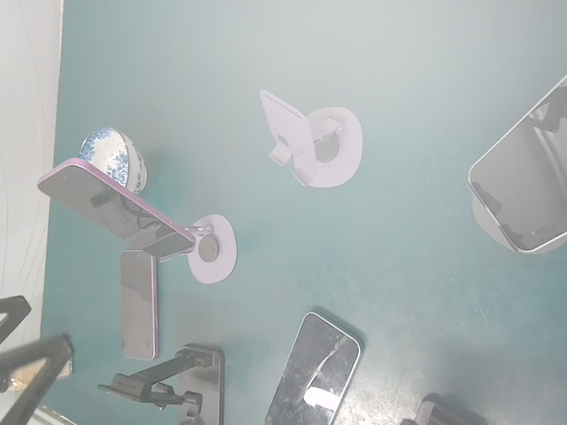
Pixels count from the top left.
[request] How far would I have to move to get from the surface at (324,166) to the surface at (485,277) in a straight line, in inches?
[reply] roughly 7.6 in
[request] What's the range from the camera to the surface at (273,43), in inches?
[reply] roughly 18.5 in
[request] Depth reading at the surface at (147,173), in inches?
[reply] roughly 22.3 in
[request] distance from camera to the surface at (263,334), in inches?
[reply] roughly 17.2 in
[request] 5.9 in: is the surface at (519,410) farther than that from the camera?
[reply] yes
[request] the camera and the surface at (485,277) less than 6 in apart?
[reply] no
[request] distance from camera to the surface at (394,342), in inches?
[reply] roughly 14.1 in
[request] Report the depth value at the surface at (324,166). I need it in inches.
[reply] roughly 16.3 in
